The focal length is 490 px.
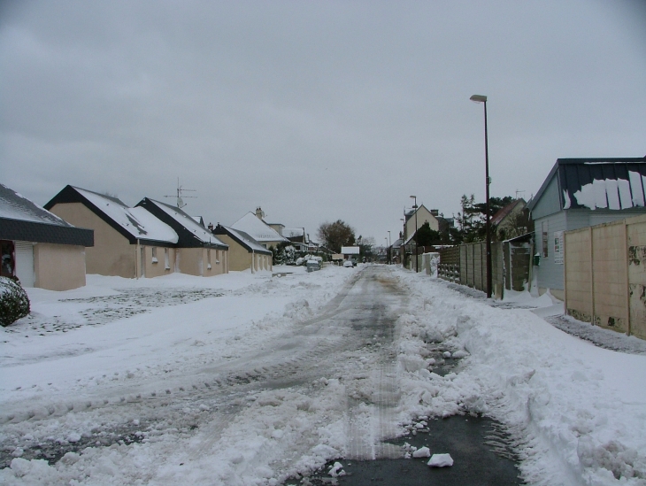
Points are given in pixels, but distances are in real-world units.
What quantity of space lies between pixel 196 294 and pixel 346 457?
66.4 feet

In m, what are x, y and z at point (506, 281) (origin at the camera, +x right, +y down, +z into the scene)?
(7.40, 1.53, 19.66)

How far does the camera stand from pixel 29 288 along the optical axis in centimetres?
1978

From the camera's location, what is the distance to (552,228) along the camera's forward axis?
16.6 metres

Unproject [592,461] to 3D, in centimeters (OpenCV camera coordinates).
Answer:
(201, 163, 365)

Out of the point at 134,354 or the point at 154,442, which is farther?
the point at 134,354

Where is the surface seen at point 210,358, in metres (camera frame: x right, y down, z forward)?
(-1.96, 2.02, 8.48)

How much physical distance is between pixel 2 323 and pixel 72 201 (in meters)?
21.3

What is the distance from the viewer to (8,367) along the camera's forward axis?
808cm

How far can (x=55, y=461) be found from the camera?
169 inches

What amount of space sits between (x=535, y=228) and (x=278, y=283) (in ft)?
48.9

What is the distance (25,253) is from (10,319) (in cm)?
934

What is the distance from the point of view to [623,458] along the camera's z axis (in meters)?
3.63

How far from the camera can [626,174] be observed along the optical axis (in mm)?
15445

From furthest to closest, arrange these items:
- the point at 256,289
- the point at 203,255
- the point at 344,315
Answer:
the point at 203,255, the point at 256,289, the point at 344,315

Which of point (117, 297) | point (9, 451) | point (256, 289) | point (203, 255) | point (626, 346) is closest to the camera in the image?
point (9, 451)

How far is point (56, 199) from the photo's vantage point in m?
30.7

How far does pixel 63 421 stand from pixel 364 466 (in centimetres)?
338

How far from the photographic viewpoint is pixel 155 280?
3083 centimetres

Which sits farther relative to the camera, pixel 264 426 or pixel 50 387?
pixel 50 387

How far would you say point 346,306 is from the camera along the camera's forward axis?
56.6 ft

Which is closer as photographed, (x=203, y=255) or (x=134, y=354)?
(x=134, y=354)

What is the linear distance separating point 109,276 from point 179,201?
82.1 ft
